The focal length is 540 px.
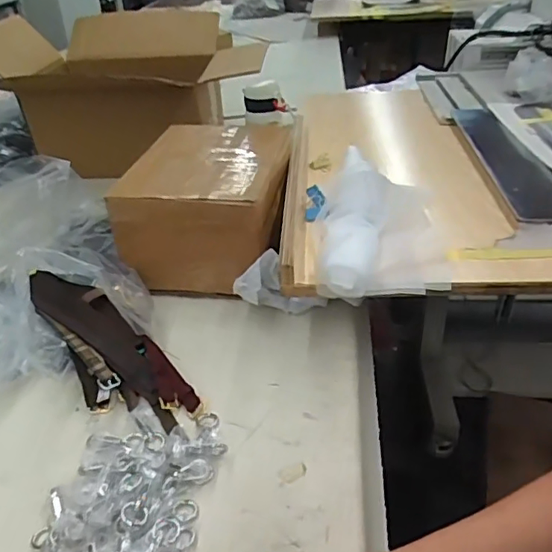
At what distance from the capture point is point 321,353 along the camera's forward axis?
64.3 cm

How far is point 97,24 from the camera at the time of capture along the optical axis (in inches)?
49.71

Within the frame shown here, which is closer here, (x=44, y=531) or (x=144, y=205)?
(x=44, y=531)

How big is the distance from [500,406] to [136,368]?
3.690ft

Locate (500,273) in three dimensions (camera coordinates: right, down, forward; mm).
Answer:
(251, -3, 599)

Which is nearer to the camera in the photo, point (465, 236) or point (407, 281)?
point (407, 281)

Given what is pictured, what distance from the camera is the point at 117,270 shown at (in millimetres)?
737

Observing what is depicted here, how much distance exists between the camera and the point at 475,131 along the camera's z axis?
956 millimetres

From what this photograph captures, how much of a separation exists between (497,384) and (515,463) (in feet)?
0.759

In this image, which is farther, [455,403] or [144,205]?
[455,403]

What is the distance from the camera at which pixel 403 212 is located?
0.690 m

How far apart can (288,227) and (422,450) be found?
0.905 metres

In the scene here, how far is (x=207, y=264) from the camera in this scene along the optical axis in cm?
72.3

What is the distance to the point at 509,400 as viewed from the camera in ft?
4.703

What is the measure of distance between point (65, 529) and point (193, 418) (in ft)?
0.520

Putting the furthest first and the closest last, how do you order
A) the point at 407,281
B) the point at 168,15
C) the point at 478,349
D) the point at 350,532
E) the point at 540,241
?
1. the point at 478,349
2. the point at 168,15
3. the point at 540,241
4. the point at 407,281
5. the point at 350,532

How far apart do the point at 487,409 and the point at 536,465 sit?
0.177 meters

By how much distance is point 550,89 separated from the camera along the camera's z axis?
1.065 meters

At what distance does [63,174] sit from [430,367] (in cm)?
113.5

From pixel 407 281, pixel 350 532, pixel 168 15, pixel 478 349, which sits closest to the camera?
pixel 350 532

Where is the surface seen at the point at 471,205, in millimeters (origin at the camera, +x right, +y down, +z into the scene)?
(274, -99, 751)

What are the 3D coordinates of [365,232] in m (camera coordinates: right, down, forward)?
(0.108, -0.053, 0.646)

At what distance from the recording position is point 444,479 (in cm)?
127.6
